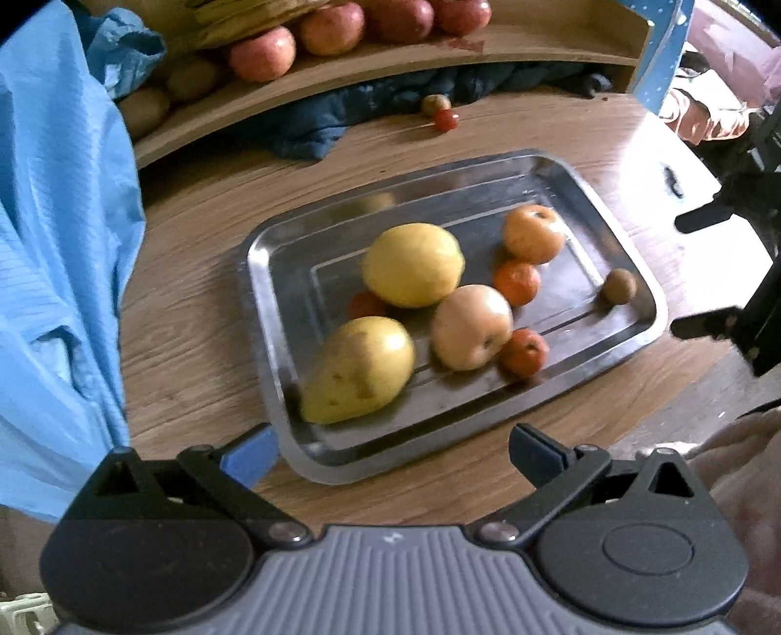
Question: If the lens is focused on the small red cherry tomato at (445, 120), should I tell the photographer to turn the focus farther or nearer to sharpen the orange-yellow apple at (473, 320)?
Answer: nearer

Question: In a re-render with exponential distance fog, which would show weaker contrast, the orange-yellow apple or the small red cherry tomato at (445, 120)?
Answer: the small red cherry tomato

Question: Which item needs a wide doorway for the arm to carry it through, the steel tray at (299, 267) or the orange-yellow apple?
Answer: the steel tray

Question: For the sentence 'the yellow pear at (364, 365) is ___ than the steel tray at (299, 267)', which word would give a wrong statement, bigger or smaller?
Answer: bigger

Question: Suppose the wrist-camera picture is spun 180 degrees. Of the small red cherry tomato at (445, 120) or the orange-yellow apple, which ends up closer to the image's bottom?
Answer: the small red cherry tomato

